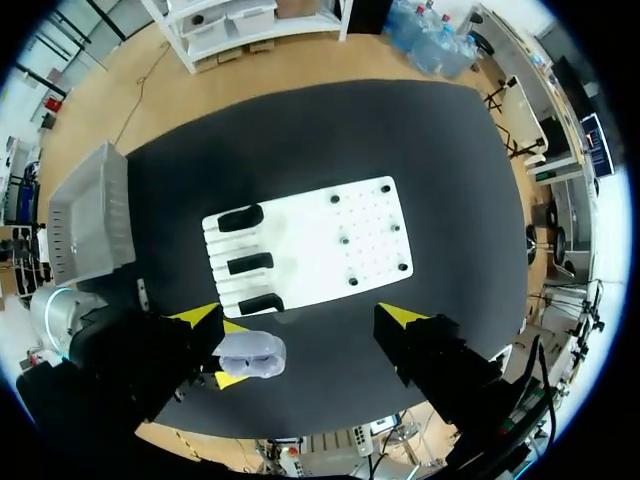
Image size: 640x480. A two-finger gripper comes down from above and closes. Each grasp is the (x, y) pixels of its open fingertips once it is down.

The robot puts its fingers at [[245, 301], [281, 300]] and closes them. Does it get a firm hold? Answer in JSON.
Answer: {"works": false, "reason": "too_narrow"}

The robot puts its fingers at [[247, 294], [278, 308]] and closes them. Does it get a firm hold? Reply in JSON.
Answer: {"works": false, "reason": "finger_hits_object"}

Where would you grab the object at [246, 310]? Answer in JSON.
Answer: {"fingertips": [[259, 288], [267, 314]]}

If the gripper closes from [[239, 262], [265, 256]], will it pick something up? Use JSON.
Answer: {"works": false, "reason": "too_narrow"}

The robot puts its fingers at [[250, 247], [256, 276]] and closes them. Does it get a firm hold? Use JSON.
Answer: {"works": true}

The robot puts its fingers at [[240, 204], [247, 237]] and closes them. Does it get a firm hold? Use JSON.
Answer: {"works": true}

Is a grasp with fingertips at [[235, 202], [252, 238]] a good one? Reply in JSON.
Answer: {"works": true}

